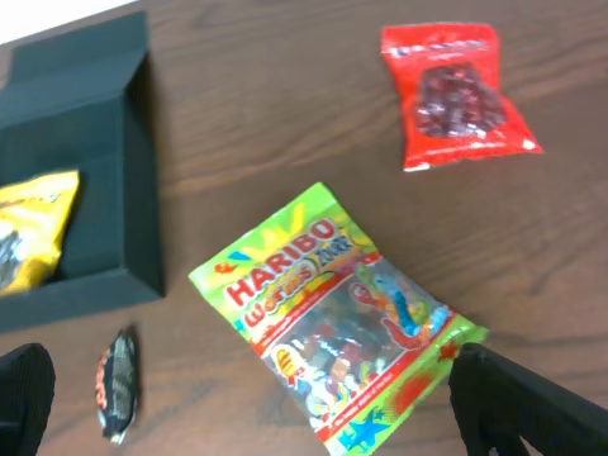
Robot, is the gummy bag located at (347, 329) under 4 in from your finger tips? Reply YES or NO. NO
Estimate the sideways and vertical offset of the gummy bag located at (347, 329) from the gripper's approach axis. right by 2.8 in, down by 4.8 in
